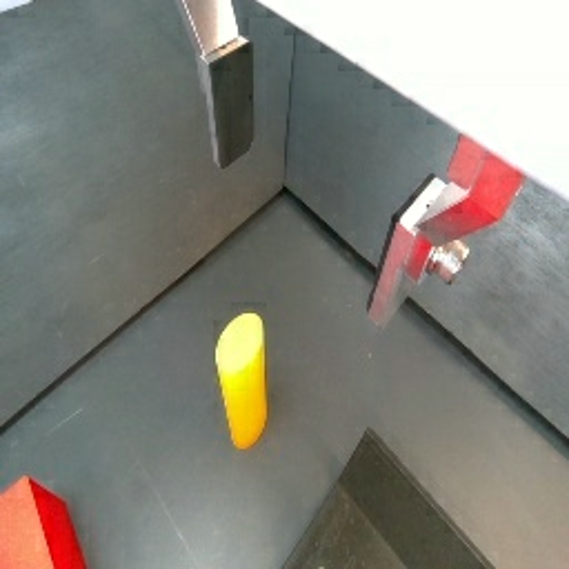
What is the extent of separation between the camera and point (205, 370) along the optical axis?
31.1 centimetres

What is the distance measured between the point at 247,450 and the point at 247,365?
3.91 inches

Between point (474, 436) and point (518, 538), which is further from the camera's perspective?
point (474, 436)

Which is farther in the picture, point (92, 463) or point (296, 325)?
point (296, 325)

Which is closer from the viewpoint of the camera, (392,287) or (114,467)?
(392,287)

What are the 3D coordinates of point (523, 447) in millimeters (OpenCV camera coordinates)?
(200, 98, 281)

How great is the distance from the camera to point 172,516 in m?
0.255

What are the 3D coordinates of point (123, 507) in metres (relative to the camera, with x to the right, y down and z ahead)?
(-0.115, 0.124, 0.257)

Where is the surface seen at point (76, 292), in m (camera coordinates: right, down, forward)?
(-0.176, 0.003, 0.302)

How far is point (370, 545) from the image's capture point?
0.241 m

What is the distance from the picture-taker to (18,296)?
0.280 m

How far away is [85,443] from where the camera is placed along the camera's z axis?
0.279 metres

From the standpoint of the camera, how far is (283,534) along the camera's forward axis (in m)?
0.250

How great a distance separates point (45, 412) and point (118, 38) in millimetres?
253

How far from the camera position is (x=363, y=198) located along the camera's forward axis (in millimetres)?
356

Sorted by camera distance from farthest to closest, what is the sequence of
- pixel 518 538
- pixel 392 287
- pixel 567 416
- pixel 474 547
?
pixel 567 416, pixel 518 538, pixel 474 547, pixel 392 287

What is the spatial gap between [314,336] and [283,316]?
0.034 m

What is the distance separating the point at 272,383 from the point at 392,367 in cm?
10.9

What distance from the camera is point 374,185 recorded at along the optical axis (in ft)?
1.133

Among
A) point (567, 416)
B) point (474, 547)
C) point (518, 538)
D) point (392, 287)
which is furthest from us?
point (567, 416)

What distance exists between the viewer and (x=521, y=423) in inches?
11.43

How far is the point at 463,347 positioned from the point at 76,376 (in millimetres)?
353

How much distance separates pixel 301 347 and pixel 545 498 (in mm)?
207
